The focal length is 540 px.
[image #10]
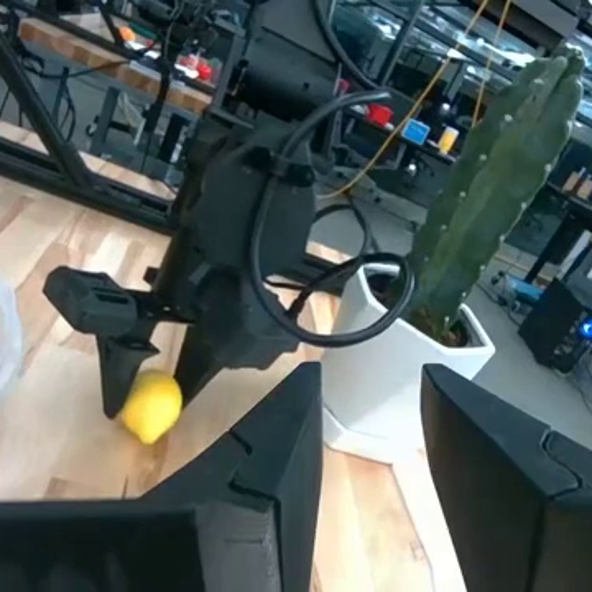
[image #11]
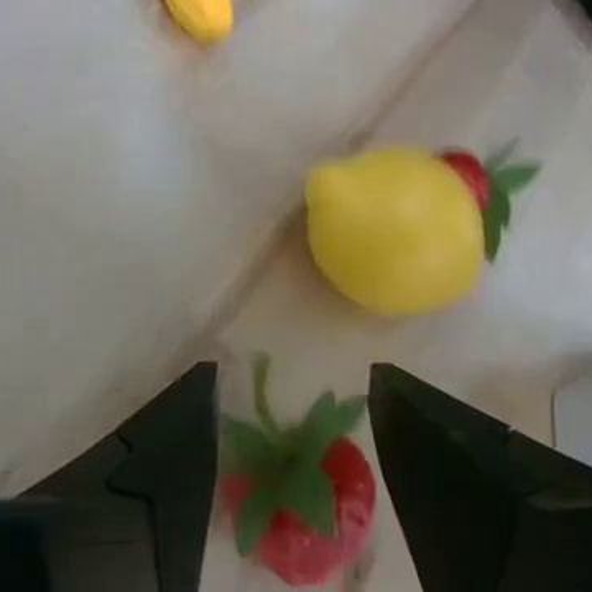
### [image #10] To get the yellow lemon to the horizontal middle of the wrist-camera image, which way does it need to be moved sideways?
right

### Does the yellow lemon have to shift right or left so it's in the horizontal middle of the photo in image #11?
left

